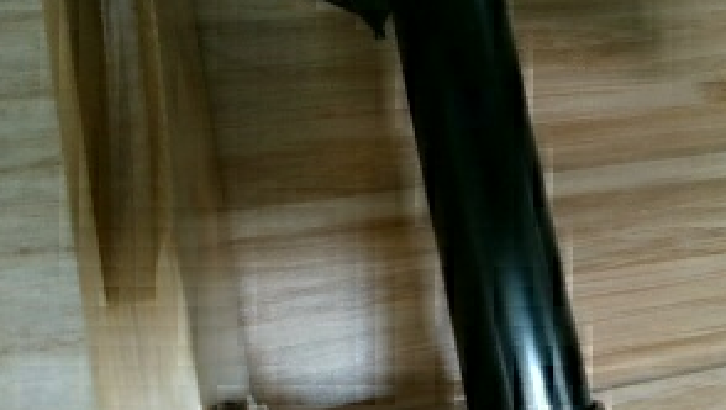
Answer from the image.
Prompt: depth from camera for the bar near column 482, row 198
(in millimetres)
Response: 140 millimetres.

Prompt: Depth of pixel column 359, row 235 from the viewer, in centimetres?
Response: 20.2 centimetres.

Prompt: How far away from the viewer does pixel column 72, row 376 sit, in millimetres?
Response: 192 millimetres.

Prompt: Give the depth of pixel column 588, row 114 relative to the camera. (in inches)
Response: 8.5 inches.

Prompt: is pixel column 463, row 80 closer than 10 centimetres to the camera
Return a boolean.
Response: False

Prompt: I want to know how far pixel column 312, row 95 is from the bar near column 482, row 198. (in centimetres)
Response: 8.0 centimetres.

